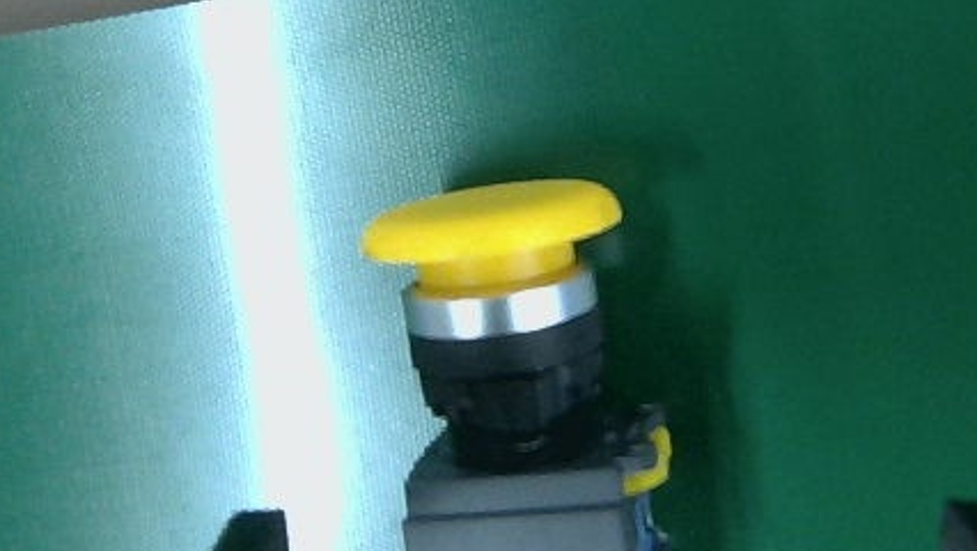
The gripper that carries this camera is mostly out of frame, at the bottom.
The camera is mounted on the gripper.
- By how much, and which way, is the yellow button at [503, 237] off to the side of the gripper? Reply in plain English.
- I'd say 0.016 metres left.
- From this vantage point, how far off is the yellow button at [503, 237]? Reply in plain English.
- I'd estimate 0.154 metres.
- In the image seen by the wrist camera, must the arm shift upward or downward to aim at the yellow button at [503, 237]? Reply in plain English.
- Shift up.
